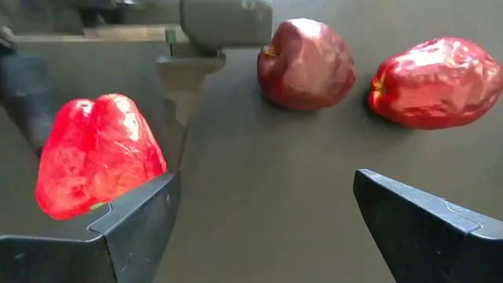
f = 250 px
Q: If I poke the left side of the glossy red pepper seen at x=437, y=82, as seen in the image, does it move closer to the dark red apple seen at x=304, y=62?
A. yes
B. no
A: B
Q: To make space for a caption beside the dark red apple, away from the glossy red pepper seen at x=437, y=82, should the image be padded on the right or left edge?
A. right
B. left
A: B
